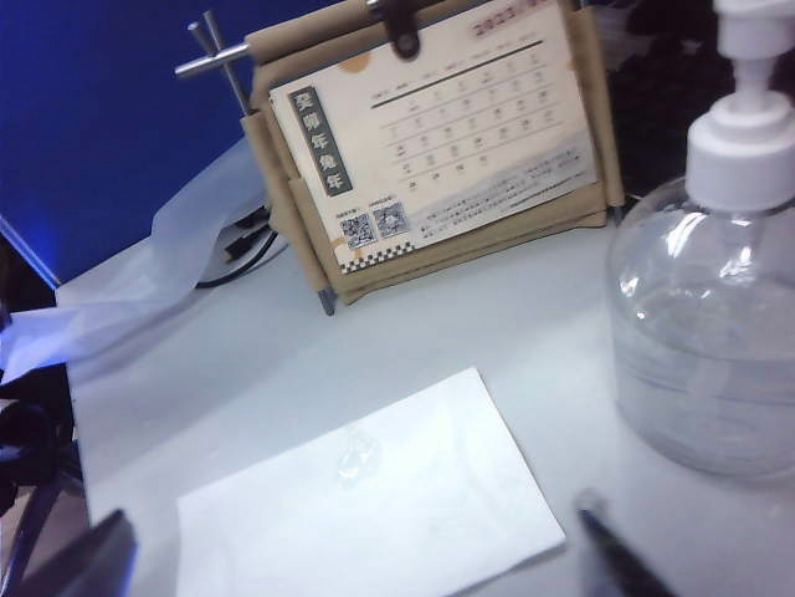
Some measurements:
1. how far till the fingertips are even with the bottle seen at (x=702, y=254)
9.6 centimeters
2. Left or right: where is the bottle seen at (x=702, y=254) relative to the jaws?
right
